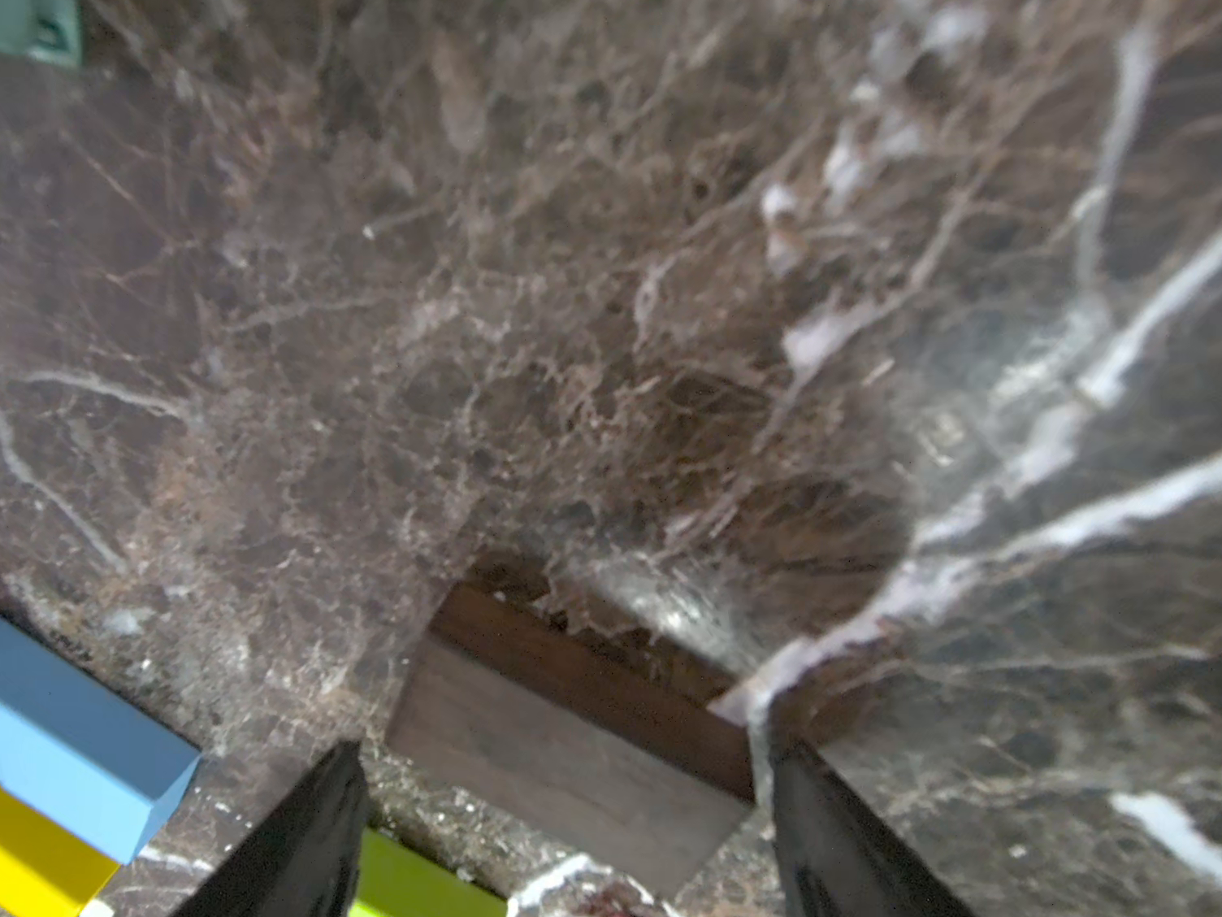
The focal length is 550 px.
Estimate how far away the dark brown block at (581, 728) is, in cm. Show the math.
Physical span: about 3.2 cm
Edges: (530, 827), (617, 662)
Span in pixels = sqrt((617 - 530)^2 + (827 - 662)^2) = 187 px
Depth = focal length * physical span / span in pixels = 550 * 3.2 / 187 = 9.4 cm
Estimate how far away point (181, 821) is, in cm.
15.2
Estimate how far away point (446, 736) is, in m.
0.094
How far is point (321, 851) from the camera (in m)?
0.078
